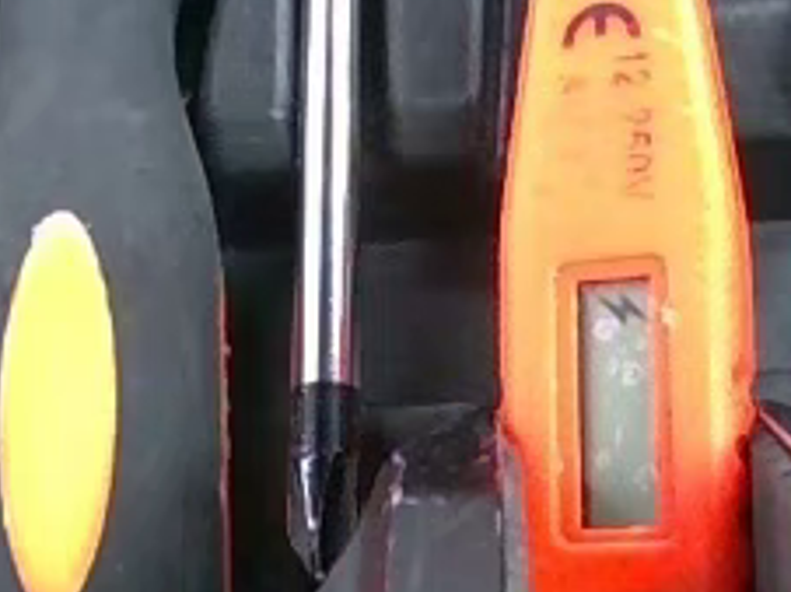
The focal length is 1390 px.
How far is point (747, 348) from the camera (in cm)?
9.6
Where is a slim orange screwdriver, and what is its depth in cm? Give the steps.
Position in the image: (628, 299)
Endpoints: (502, 331), (750, 322)
Size in the image = √((750 - 502)² + (331 - 322)²) = 248 px
Physical size ≈ 1.7 cm
Depth = focal length · physical size / size in the image = 1390 · 1.7 / 248 = 9.5 cm
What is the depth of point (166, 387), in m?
0.106
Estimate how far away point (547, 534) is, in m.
0.092
